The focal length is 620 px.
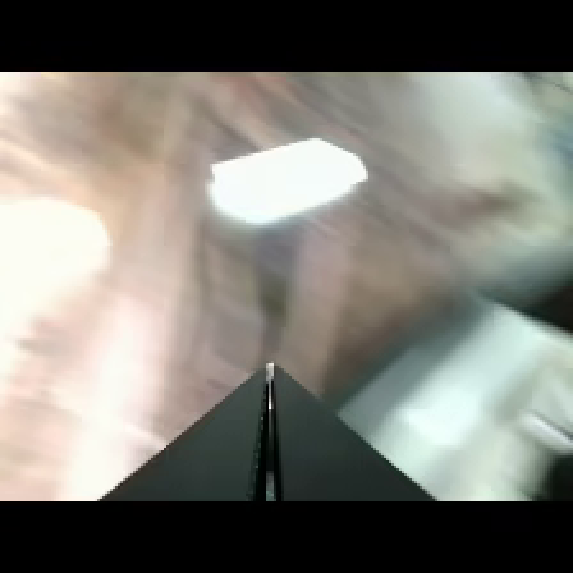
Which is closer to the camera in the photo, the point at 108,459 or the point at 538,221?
the point at 108,459

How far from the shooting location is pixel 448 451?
597 mm

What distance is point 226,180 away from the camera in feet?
1.596

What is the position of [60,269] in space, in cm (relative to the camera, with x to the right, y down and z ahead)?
(-12.2, -1.6, 36.3)

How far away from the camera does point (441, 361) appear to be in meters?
0.658

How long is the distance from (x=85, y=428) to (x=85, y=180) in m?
0.155

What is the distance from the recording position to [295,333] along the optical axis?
50.4 centimetres

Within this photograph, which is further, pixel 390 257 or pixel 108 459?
pixel 390 257

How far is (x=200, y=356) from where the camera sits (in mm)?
428

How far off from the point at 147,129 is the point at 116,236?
9.0 cm

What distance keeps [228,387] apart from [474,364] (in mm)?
370

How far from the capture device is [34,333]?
34.3 cm

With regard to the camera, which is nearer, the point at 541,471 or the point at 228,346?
the point at 228,346

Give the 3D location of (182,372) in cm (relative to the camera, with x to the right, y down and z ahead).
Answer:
(-5.7, 5.1, 41.3)

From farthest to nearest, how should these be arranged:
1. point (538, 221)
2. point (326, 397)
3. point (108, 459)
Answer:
point (538, 221), point (326, 397), point (108, 459)

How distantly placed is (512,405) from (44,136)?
60.0cm

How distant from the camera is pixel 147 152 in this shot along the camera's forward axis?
1.427 feet

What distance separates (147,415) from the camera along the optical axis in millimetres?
383

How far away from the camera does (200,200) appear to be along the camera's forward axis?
0.463m

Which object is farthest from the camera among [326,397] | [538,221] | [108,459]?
[538,221]

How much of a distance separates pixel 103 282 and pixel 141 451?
107 millimetres

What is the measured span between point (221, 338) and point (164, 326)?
0.162 ft

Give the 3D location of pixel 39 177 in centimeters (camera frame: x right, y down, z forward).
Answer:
(-13.6, -7.1, 36.7)
